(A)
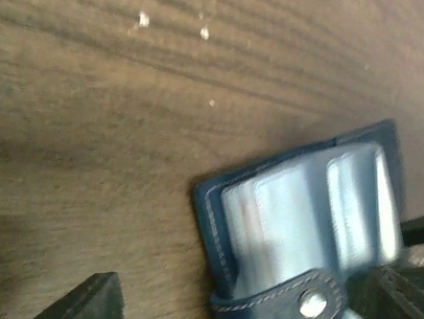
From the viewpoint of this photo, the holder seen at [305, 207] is 17.2 cm away.
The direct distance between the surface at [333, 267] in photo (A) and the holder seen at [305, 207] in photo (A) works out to 2.9 cm.
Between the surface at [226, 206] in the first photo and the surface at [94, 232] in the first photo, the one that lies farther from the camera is the surface at [226, 206] in the first photo.
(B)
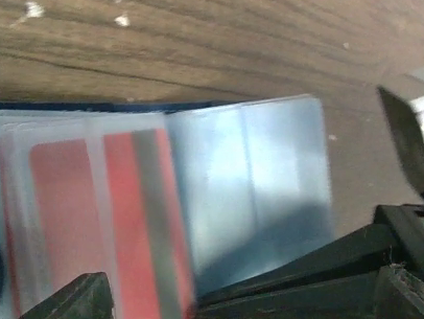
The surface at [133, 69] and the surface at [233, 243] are 7.8 cm apart.
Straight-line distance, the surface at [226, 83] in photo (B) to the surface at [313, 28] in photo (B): 10.2 cm.
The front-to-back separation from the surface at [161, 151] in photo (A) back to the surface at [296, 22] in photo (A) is 9.2 cm.
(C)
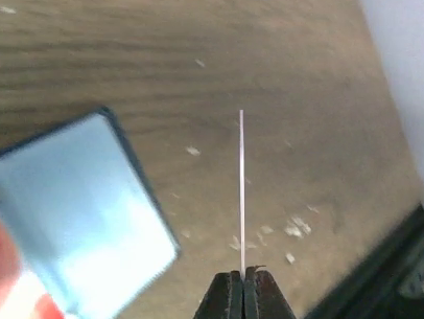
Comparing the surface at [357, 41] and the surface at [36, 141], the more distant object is the surface at [357, 41].
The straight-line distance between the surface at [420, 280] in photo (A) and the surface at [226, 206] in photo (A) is 9.2 cm.
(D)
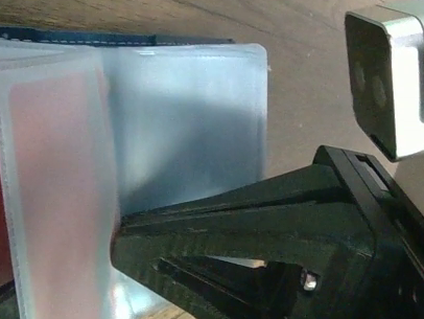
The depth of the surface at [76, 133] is 11.4 cm.
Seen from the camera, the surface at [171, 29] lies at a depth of 16.5 cm.
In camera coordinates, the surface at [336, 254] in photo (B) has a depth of 15.1 cm.
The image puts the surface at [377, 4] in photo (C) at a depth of 68.7 cm.
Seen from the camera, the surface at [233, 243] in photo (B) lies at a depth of 16.5 cm.
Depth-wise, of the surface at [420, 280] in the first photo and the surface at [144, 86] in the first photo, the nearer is the surface at [144, 86] in the first photo.
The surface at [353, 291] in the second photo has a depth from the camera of 12.9 cm.
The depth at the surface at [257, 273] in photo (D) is 16.1 cm.
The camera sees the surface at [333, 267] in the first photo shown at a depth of 17.4 cm.
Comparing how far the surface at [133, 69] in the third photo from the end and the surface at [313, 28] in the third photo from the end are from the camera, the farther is the surface at [313, 28] in the third photo from the end.
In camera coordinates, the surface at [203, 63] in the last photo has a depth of 15.3 cm.
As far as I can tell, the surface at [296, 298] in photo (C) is 34.4 cm from the camera.
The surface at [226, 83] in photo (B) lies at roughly 19.4 cm from the camera.
